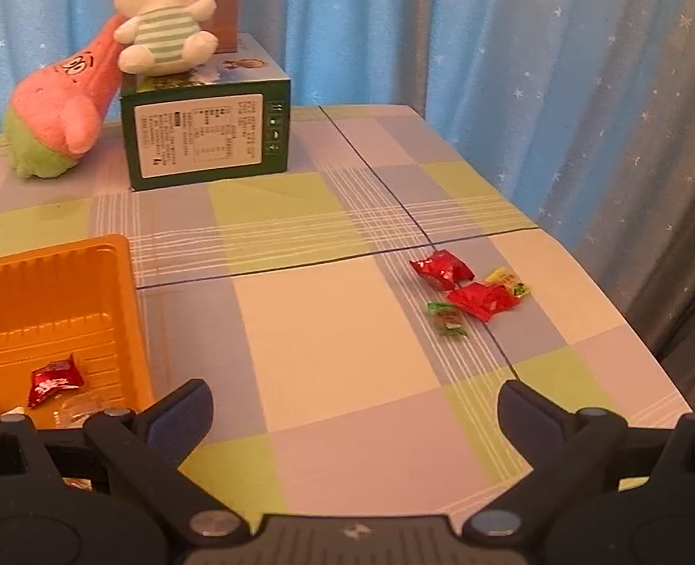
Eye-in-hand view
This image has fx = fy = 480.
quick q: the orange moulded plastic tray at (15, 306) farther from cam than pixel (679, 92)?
No.

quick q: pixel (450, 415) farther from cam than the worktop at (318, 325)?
No.

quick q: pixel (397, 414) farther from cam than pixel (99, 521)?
Yes.

